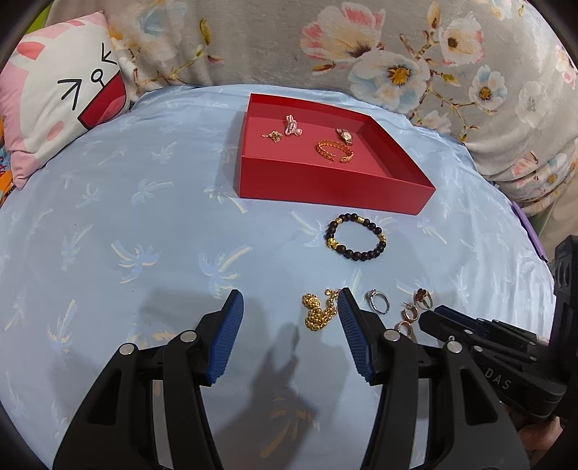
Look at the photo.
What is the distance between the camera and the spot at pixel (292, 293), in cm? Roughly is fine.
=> 17cm
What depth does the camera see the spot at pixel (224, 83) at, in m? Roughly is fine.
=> 0.44m
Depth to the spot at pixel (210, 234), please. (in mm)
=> 186mm
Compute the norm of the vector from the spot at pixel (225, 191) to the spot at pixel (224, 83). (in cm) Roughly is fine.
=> 40cm
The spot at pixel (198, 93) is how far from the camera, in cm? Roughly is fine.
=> 38cm
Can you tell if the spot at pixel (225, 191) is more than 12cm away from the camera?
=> yes
